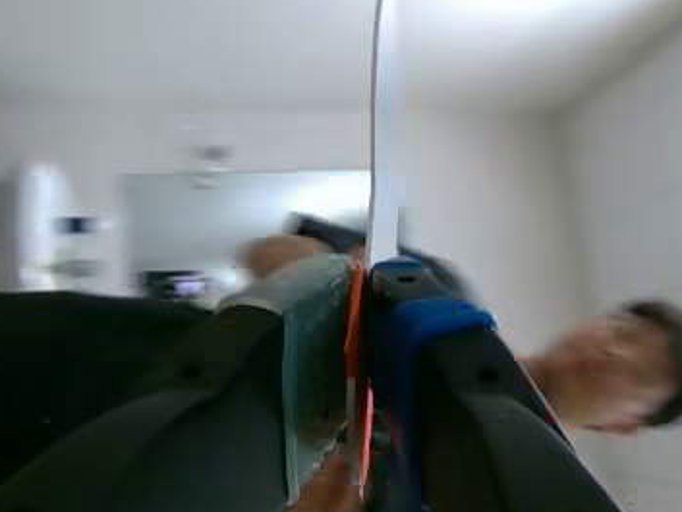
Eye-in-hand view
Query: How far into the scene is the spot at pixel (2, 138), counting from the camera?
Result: around 2.249 meters
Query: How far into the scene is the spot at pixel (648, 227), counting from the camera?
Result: around 2.301 meters
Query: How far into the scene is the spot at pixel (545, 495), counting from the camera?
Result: around 0.066 meters
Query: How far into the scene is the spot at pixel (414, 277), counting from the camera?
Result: around 0.115 meters
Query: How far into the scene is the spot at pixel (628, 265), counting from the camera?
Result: around 2.420 meters
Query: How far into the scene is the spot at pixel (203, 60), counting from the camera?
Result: around 2.044 meters
